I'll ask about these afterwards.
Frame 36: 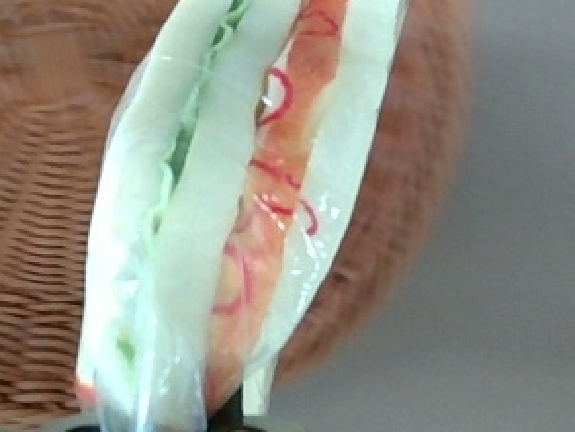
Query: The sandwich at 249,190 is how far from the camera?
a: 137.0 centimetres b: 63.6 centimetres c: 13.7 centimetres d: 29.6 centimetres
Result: c
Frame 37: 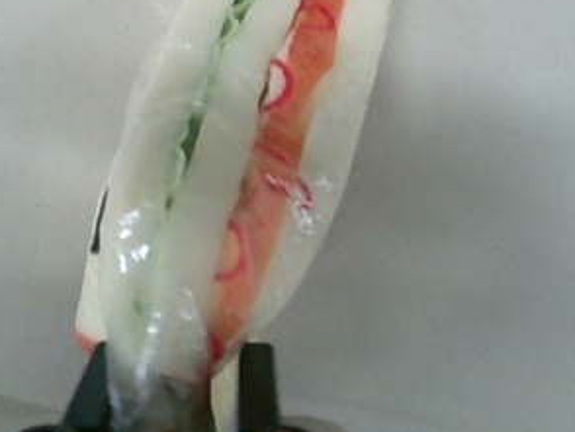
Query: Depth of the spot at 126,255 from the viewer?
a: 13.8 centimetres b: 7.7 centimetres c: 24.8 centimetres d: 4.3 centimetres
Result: a
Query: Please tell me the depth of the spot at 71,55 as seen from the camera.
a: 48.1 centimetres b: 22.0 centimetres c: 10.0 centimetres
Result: b
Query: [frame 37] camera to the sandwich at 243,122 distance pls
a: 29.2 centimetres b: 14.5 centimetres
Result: b
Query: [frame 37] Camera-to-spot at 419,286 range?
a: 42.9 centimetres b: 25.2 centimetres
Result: b
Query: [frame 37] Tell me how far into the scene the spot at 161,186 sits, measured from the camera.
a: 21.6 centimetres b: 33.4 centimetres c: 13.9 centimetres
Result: c
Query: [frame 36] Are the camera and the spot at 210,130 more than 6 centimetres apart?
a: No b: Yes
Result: b
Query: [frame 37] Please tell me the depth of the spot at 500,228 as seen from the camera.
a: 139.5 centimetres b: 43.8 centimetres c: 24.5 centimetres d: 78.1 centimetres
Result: c
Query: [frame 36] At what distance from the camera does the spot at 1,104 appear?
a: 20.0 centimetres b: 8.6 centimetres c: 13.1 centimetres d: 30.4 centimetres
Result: d
